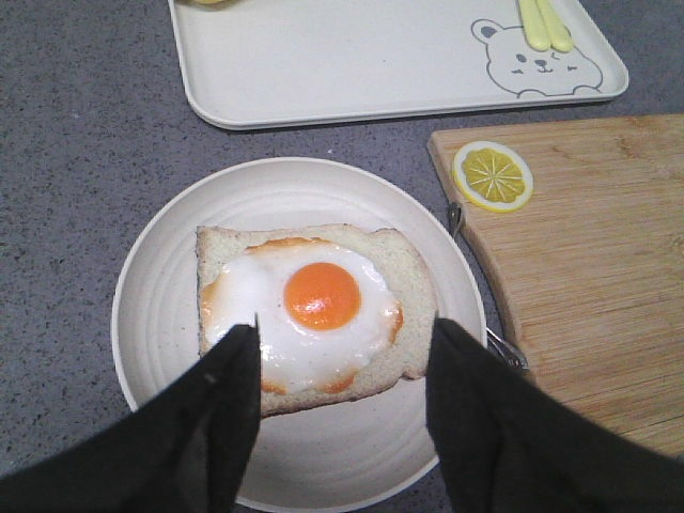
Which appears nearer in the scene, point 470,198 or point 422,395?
point 422,395

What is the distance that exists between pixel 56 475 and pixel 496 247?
302mm

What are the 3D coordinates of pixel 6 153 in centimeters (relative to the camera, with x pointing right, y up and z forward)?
(-20.3, 4.8, 31.9)

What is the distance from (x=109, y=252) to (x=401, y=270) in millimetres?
168

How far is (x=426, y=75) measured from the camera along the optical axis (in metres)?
0.42

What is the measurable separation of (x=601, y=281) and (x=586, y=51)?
9.71 inches

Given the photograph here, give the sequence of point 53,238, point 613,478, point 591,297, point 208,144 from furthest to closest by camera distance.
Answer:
point 208,144, point 591,297, point 53,238, point 613,478

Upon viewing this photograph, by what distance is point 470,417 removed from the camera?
0.09m

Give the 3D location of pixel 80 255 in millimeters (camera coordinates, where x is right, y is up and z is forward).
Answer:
(-147, -13, 296)

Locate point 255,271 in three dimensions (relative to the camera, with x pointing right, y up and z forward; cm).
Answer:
(-4.7, -2.1, 28.2)

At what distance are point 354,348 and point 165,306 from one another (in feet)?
0.34

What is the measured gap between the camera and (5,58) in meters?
0.35

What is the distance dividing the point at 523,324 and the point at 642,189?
6.34 inches

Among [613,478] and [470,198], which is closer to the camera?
[613,478]

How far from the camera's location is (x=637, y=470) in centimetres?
6.5

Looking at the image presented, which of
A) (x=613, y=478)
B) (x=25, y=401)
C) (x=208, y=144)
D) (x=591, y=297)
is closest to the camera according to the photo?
(x=613, y=478)

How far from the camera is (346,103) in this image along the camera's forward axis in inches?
15.35

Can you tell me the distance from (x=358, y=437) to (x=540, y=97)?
0.30 meters

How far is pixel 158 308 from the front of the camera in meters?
0.28

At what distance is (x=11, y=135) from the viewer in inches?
12.83

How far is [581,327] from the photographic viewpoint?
12.54 inches

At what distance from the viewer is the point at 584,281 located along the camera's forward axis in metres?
0.34

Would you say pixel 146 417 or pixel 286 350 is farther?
pixel 286 350
